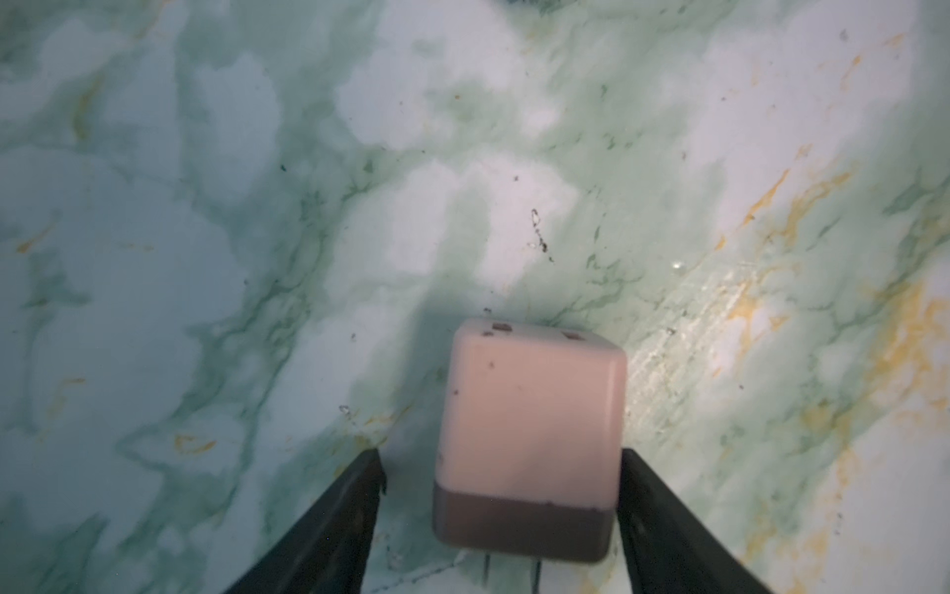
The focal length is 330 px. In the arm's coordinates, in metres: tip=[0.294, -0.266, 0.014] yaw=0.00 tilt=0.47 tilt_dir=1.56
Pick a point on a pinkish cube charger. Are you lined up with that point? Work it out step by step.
Pinkish cube charger: at (529, 437)
Spot straight below the gripper: (490, 467)
Error right in the picture ~ 0.008 m
Error up in the picture ~ 0.019 m
Picture right, in the arm's axes = (cos(yaw), sin(yaw)) = (cos(0.00), sin(0.00)) = (1.000, 0.000)
Picture up, in the arm's axes = (-sin(yaw), cos(yaw)) = (0.000, 1.000)
Move = error right * picture right + error up * picture up = 0.008 * (1.000, 0.000) + 0.019 * (0.000, 1.000) = (0.008, 0.019) m
Target = tip + move = (0.294, -0.266) + (0.008, 0.019) = (0.302, -0.247) m
Length of the move = sqrt(0.008**2 + 0.019**2) = 0.021 m
Lined up (within 0.02 m)? 0.021 >= 0.02, so no
